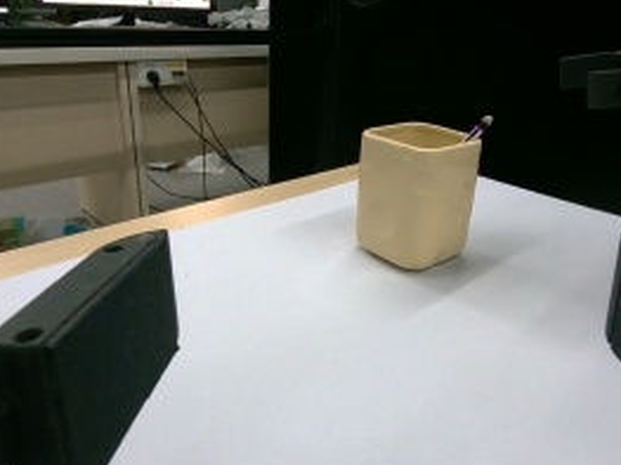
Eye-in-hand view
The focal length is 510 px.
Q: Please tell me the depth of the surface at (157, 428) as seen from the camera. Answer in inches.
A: Roughly 10.7 in
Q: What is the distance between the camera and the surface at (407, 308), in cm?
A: Roughly 38.4 cm
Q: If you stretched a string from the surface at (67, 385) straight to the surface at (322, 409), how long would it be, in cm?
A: Roughly 23.8 cm
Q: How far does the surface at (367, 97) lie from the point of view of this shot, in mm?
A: Roughly 1492 mm
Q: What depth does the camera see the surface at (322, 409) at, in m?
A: Roughly 0.287 m
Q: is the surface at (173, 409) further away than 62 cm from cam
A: Nope
